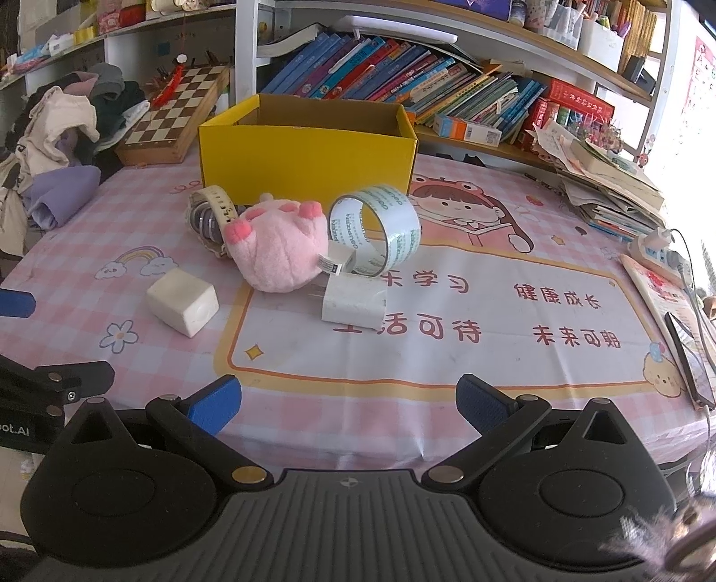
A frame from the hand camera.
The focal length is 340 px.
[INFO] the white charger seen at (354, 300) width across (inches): 2.0
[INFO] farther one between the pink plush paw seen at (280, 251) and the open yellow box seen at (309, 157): open yellow box
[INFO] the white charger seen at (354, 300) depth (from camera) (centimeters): 26.6
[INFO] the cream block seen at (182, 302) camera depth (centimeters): 24.0
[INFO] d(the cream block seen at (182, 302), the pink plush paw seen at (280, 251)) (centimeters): 8.8
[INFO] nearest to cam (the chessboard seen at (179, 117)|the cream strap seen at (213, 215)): cream strap
